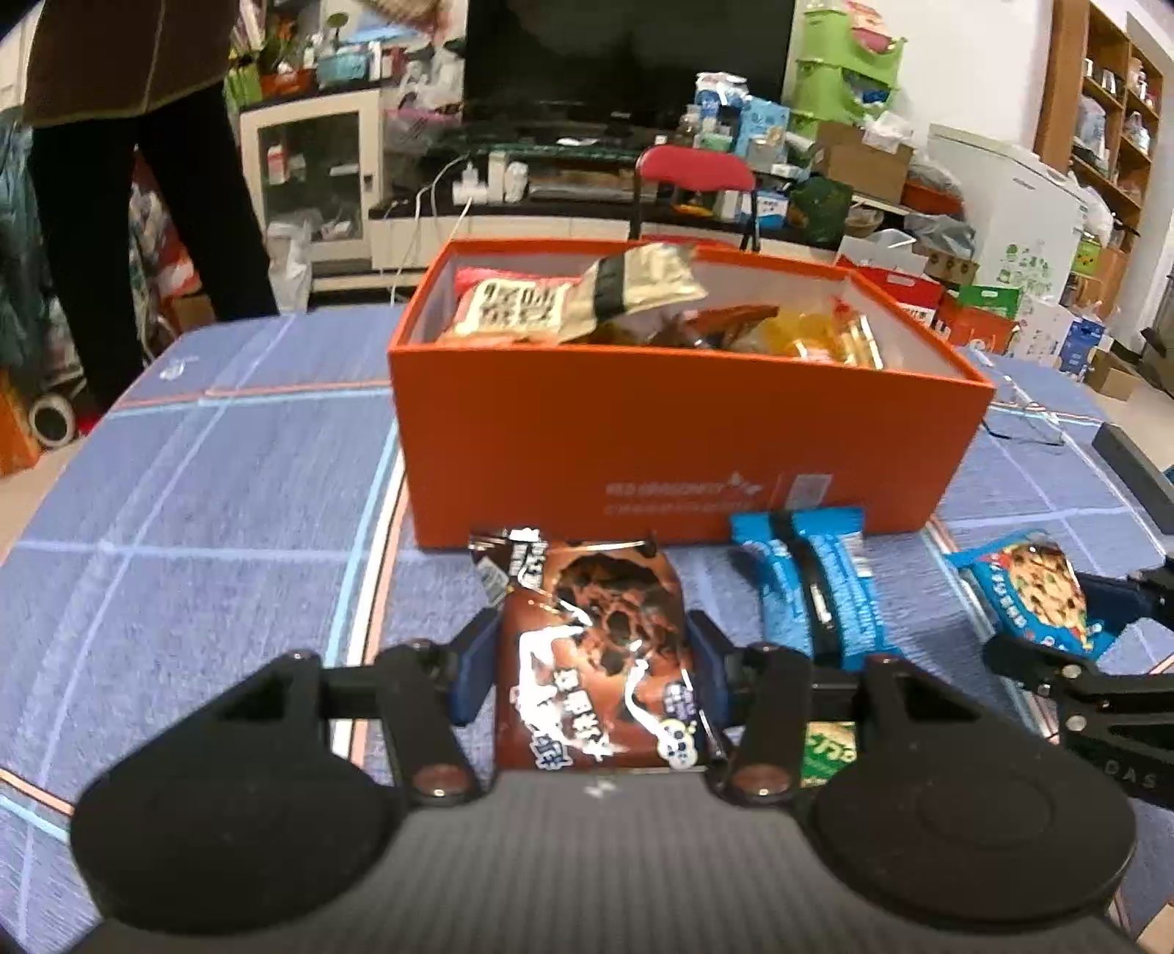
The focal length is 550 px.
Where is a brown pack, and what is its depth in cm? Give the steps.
Location: (593, 643)
Edge pixels: (498, 661), (686, 638)
Size in the image = sqrt((686 - 498)^2 + (661 - 638)^2) = 189 px
Actual size ≈ 4.7 cm
Distance = focal length * actual size / size in the image = 550 * 4.7 / 189 = 13.7 cm
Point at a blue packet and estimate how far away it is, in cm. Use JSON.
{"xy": [1033, 597], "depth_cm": 16.9}
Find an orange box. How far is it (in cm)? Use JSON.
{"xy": [580, 442], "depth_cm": 21.5}
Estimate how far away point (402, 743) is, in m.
0.067
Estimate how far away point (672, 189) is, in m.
1.442
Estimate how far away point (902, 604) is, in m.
0.244
